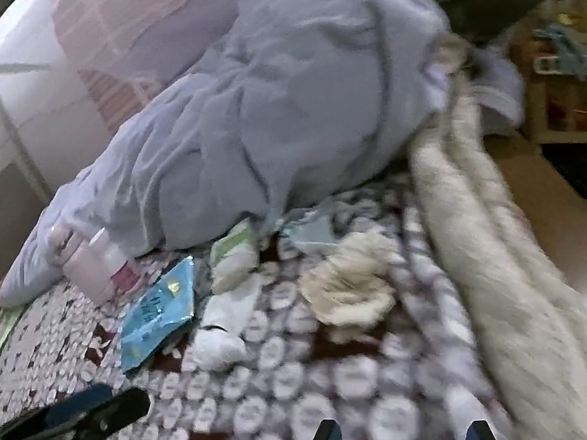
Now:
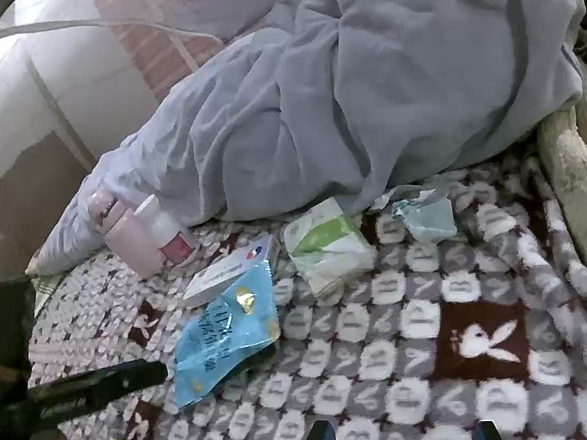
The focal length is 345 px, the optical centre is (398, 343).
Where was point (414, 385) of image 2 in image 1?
[294, 368]
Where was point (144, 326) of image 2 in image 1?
[98, 346]
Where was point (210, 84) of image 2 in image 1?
[149, 127]
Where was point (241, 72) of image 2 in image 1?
[174, 115]
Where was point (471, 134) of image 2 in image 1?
[349, 159]
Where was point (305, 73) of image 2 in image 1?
[221, 119]
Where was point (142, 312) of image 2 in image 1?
[96, 334]
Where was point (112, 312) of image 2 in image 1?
[71, 338]
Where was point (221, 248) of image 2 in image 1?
[162, 274]
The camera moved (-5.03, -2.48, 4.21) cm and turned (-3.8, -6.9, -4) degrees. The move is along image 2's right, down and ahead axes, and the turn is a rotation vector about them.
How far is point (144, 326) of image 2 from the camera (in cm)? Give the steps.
Match in image 1: (98, 346)
Lens distortion: too large to triangulate
Estimated depth ≈ 33.8 cm
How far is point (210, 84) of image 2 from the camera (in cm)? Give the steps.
Match in image 1: (149, 127)
Lens distortion: too large to triangulate
Estimated depth ≈ 25.6 cm
